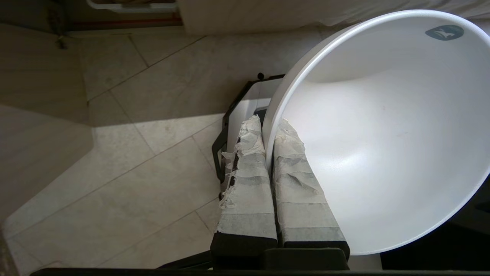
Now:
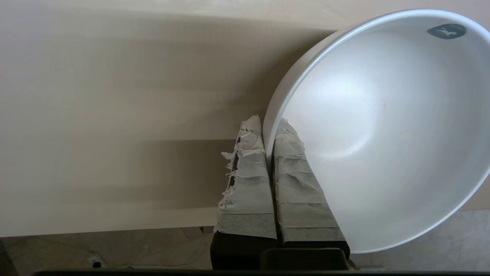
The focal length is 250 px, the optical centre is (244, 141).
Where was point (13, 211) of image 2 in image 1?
out of view
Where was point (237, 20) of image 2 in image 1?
out of view
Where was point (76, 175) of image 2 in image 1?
out of view
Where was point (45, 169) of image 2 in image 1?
out of view
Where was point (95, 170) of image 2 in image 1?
out of view
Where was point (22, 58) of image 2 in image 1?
out of view
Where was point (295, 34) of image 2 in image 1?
out of view
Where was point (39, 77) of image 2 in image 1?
out of view
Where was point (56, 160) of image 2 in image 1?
out of view
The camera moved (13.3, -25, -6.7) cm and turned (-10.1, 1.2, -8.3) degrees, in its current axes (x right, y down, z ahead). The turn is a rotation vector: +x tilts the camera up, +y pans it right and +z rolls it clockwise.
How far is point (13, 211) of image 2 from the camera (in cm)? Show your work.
Same point in image 1: out of view, so can't triangulate
Depth ≈ 17.0 cm
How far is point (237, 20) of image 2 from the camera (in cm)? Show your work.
Same point in image 1: out of view, so can't triangulate
Depth ≈ 14.0 cm
